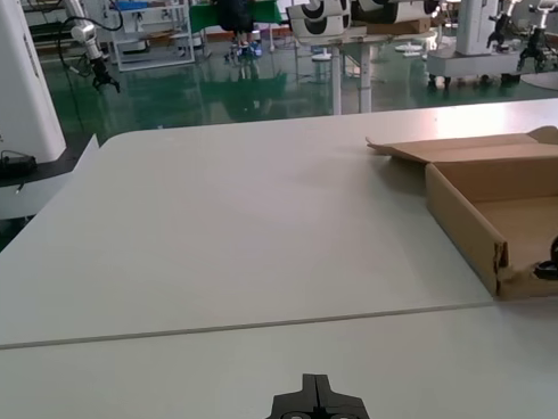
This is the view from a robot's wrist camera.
### Find the difference in distance from the camera, the spot at pixel (516, 197) versus the spot at pixel (82, 393).
[A] 183 mm [B] 114 mm [C] 471 mm [D] 294 mm
A

### does the camera sit more than 100 mm from the spot at pixel (508, 395)
[A] No [B] Yes
B

### Can you tell how far the spot at pixel (353, 6) is from the camera?
[A] 1985 mm [B] 4104 mm
A

### Find the depth of the spot at pixel (383, 330).
[A] 121 mm [B] 201 mm [C] 333 mm [D] 73 mm
C

### How far off is the spot at pixel (516, 197) from the spot at pixel (383, 330)?
[A] 407 mm [B] 261 mm
B

